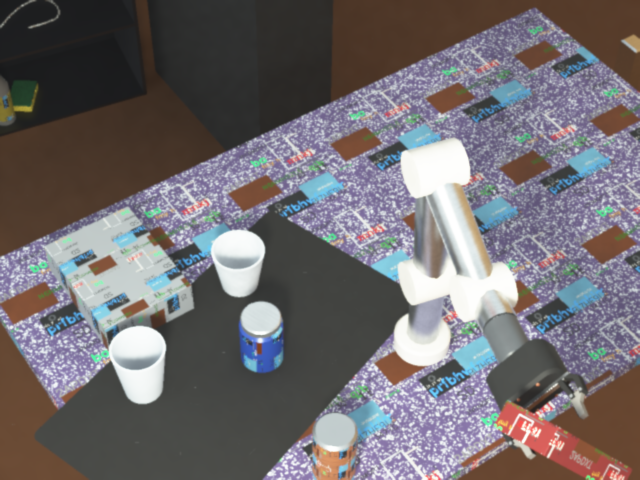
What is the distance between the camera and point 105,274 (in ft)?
6.886

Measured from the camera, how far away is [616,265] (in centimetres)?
220.7

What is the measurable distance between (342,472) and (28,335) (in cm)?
59.2

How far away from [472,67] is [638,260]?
0.560 m

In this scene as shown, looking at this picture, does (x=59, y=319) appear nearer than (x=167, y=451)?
No

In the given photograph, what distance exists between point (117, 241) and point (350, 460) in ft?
1.901

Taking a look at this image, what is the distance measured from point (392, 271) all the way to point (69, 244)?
0.554 m

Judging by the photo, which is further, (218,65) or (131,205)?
(218,65)

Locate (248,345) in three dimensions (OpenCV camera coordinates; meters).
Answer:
(-0.113, 0.167, 1.998)

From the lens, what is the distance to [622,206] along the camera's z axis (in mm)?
2297

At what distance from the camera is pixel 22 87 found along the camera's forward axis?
3621mm

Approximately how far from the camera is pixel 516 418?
1.584 metres

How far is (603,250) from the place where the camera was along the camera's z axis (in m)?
2.229

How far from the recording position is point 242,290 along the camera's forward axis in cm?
213.5

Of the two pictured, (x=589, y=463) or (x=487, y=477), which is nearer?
(x=589, y=463)

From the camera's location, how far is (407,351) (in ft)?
6.707

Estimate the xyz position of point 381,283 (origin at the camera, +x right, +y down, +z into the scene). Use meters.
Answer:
(0.106, 0.075, 2.175)
